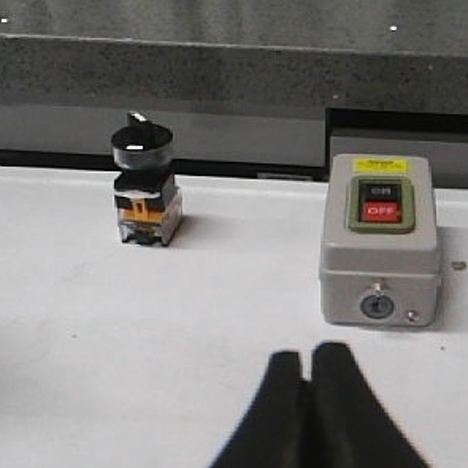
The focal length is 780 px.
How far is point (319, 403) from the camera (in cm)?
9.3
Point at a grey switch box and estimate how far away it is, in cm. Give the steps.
Pixel: (379, 268)
Edges: (322, 238), (438, 243)
Apparent span = √((438 − 322)² + (243 − 238)²) = 116 px
Actual span ≈ 5.5 cm
Depth = focal length × actual span / apparent span = 780 × 5.5 / 116 = 37.0 cm
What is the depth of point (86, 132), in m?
0.539
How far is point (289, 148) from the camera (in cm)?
53.1
